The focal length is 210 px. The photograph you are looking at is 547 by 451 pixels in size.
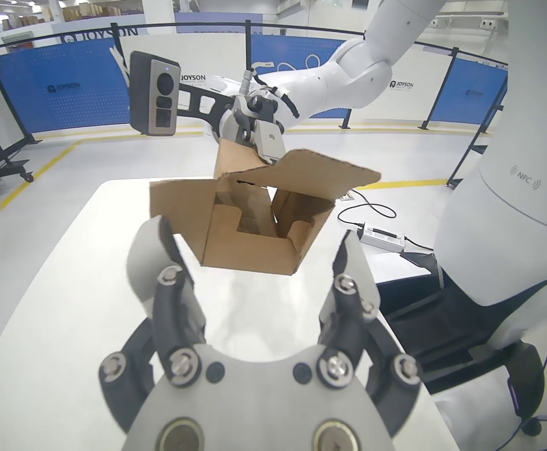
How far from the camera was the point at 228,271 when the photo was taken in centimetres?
38.3

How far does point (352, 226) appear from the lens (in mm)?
1409

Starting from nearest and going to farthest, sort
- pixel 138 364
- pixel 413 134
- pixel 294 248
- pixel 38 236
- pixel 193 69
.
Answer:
pixel 138 364 → pixel 294 248 → pixel 38 236 → pixel 193 69 → pixel 413 134

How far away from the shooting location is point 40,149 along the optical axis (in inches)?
92.83

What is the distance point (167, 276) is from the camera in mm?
88

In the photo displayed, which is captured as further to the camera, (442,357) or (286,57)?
(286,57)

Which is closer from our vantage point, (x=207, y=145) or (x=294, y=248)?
(x=294, y=248)

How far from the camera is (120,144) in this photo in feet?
8.044

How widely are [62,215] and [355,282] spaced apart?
2.024 meters

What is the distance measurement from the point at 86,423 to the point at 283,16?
5482mm

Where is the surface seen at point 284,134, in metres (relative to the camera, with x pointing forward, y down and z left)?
(2.850, -1.334, -0.323)

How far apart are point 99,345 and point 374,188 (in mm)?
2069

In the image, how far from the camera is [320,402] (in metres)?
0.050

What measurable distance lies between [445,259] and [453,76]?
4126 millimetres

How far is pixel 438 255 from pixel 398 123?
3.831m

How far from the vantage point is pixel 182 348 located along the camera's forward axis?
0.065 meters

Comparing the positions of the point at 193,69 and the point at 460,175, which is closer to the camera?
the point at 460,175

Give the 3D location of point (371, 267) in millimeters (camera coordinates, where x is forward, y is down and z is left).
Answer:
(715, 137, -390)

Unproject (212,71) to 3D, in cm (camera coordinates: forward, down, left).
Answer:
(241.3, -191.8, 59.5)

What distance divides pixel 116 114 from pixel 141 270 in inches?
135.33

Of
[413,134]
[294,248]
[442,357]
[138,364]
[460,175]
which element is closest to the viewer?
[138,364]

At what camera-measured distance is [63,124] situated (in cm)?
250.6

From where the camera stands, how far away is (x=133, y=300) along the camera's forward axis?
33.0 cm
